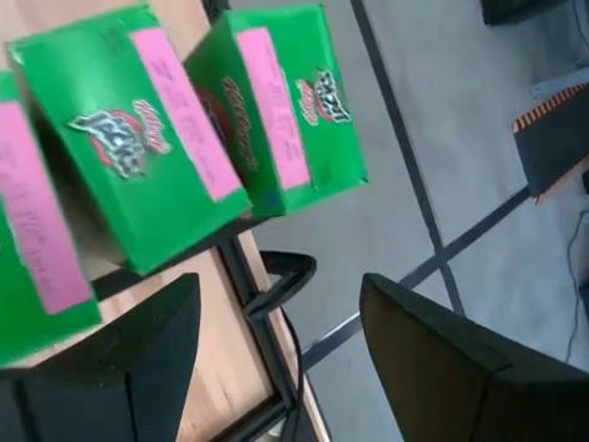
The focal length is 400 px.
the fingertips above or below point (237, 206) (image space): Below.
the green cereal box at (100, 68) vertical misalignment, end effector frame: Up: 6 cm.
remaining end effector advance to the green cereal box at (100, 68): 2 cm.
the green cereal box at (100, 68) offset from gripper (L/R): Left: 5 cm.
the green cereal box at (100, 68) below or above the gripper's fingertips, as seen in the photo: Above.
